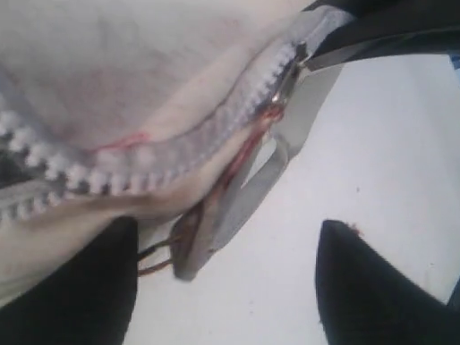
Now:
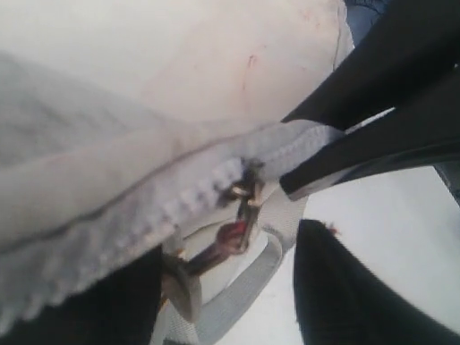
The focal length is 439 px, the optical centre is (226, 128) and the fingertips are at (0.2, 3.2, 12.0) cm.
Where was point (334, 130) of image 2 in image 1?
[349, 14]
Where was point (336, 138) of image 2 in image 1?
[350, 21]
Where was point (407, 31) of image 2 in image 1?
out of view
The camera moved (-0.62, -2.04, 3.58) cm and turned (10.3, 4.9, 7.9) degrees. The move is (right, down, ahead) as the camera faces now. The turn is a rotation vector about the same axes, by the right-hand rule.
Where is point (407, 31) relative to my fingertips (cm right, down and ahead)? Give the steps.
In image 1: out of view, so can't triangulate
Depth by eye ≈ 13.7 cm
Right of the camera = (x − centre x) × depth / focal length = (407 − 226) × 13.7 / 439 = 5.6 cm
Down from the camera = (y − centre y) × depth / focal length = (31 − 128) × 13.7 / 439 = -3.0 cm
From the fingertips = (right, down, depth) − fingertips = (5.6, -3.0, 13.7) − (0.2, 3.2, 12.0) = (5.4, -6.2, 1.7) cm
Between the fingers? no
